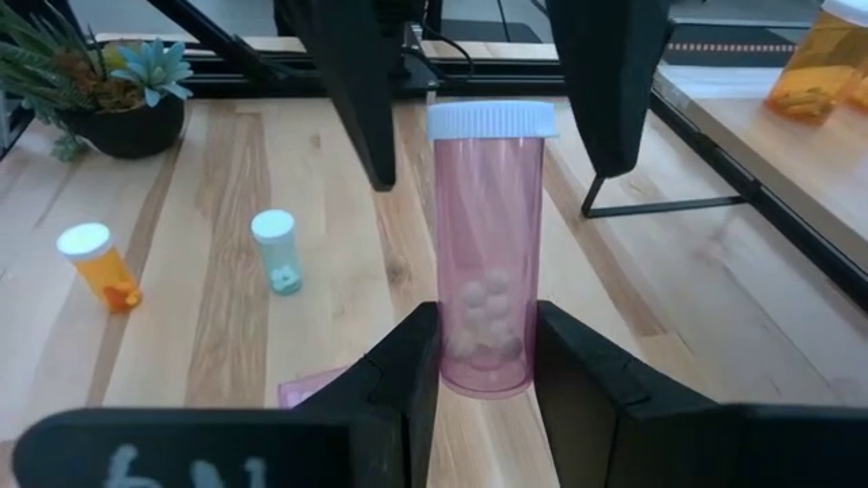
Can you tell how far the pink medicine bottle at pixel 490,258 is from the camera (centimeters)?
about 9 cm
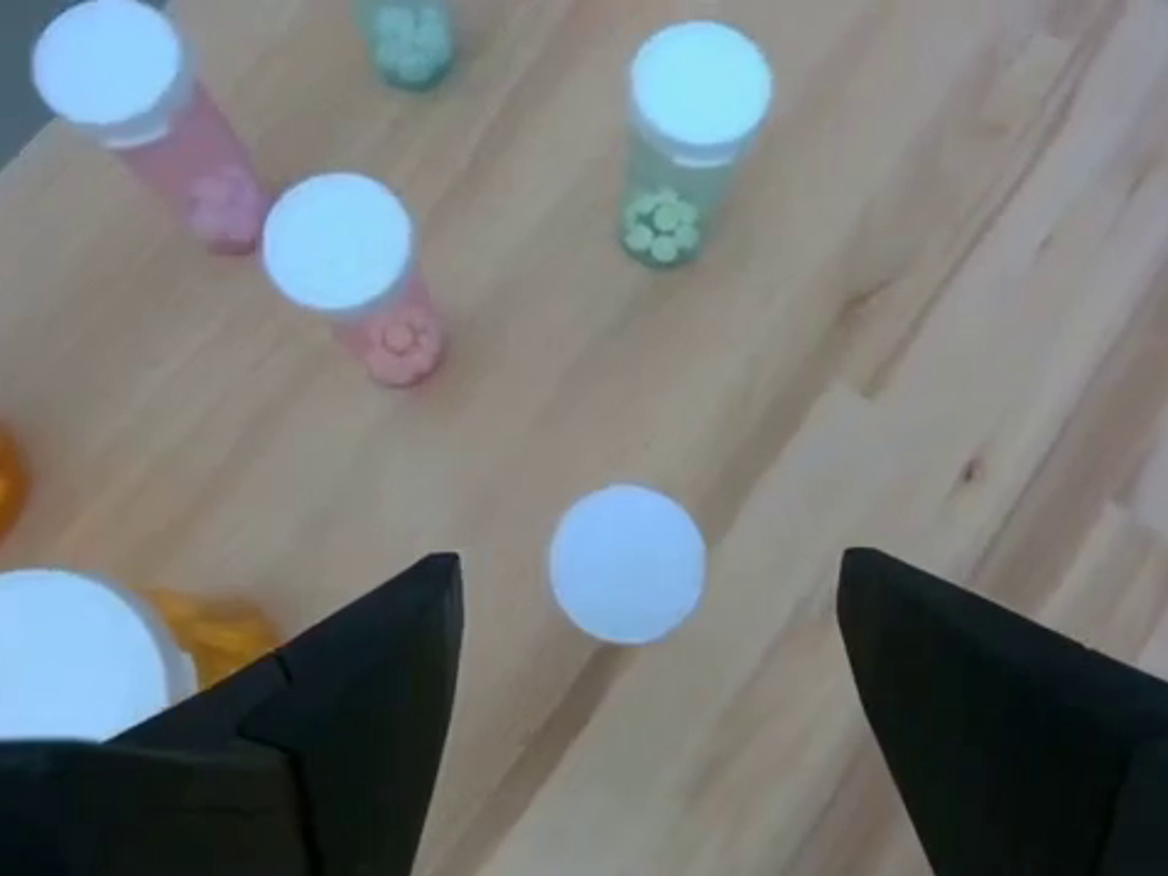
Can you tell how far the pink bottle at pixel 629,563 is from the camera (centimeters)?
about 13 cm
